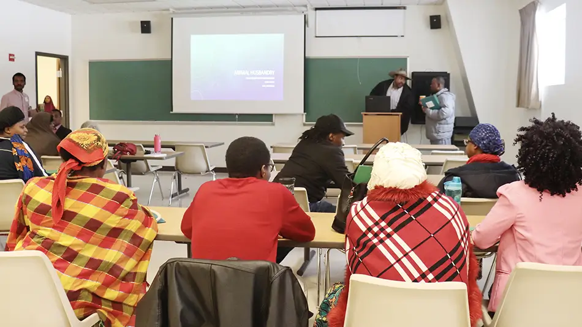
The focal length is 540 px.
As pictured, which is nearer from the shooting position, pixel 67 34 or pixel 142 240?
pixel 142 240

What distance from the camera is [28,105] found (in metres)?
8.55

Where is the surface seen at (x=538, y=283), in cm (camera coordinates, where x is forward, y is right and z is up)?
(167, 77, -37)

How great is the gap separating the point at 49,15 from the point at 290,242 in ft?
28.5

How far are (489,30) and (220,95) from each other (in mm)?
4477

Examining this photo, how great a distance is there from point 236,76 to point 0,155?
5766 mm

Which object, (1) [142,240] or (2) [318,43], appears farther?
(2) [318,43]

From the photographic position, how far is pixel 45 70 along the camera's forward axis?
38.3 ft

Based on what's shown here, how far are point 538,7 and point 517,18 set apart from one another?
1.12m

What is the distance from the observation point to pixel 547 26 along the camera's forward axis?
675 centimetres

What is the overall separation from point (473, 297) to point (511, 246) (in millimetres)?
409

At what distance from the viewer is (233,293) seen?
4.87ft

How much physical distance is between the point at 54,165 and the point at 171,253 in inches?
68.3

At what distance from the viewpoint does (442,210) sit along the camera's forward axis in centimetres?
169

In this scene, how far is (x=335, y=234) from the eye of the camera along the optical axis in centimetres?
246

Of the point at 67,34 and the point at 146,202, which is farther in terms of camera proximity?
the point at 67,34

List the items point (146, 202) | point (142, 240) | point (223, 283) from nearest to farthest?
point (223, 283) → point (142, 240) → point (146, 202)

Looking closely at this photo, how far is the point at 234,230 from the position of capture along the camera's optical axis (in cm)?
207

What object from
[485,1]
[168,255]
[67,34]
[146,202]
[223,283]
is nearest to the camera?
[223,283]

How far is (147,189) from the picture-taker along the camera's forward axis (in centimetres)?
776

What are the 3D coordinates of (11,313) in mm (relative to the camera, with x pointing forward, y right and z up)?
(1901, -986, -529)

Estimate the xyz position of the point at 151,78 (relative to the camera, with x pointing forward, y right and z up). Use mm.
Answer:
(9625, -2493, 1529)

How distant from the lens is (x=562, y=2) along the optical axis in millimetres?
6133
